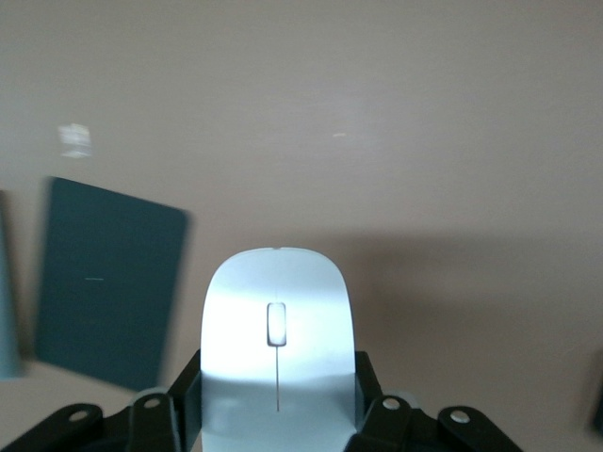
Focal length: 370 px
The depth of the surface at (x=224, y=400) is 13.7 cm.
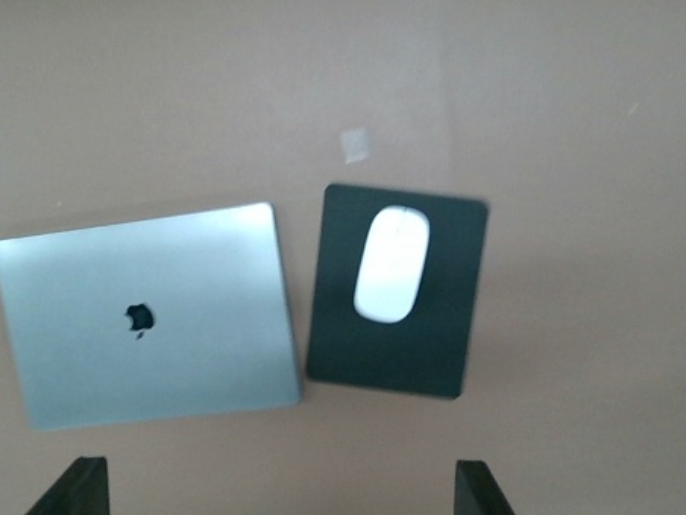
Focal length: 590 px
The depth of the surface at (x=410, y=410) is 61.7 cm.
